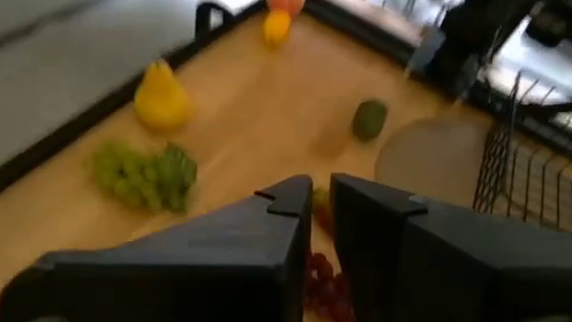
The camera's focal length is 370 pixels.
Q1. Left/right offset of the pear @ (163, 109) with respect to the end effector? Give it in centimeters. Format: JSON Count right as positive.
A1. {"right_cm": -16.6}

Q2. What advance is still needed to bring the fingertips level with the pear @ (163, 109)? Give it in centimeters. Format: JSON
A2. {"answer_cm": 36.3}

